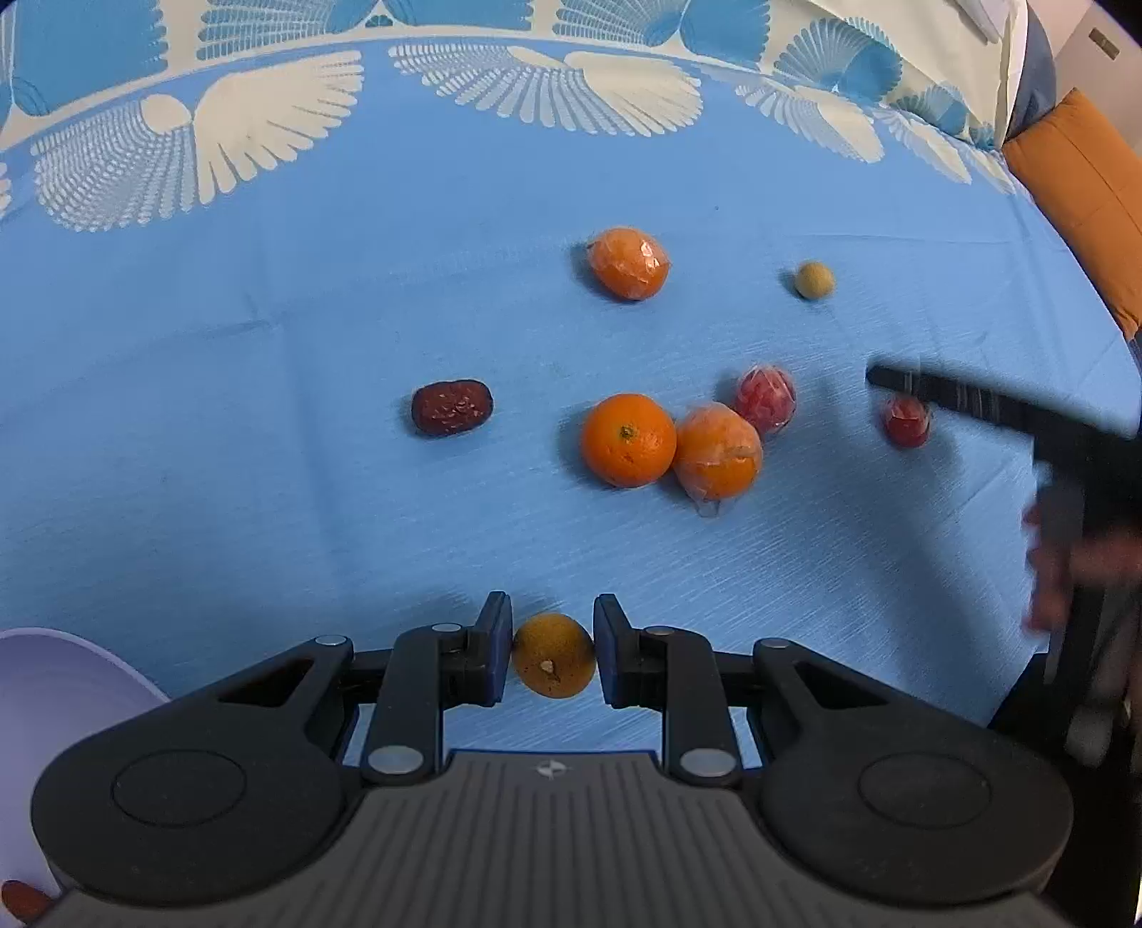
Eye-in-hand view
Q1. If the gripper always grabs whichever remaining object is closest to the camera, would it grab the yellow fruit @ column 553, row 649 earlier than the red fruit @ column 767, row 397?
A1. Yes

Q2. Which side of the dark red date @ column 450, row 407 would I tap, left or right as seen in the image, to move it farther from the orange @ column 628, row 440?
A2. Right

Q3. Measuring how far the red fruit @ column 767, row 397 is from the yellow fruit @ column 553, row 649, with the tape's end hooked on the yellow fruit @ column 553, row 649, which way does the tape run across the photo: left or right?
A3. Right

Q4. After rotating this photo by 180 degrees, is the red fruit @ column 767, row 397 to the left or right of the dark red date?
A4. Left

Q5. In top-left-origin pixel coordinates, is the y of the dark red date minus the y of the yellow fruit @ column 553, row 649 negative or positive?
A5. Negative

Q6. Switching sharp focus from the yellow fruit @ column 553, row 649 to the orange @ column 628, row 440, should the focus distance move nearer or farther?
A6. Farther

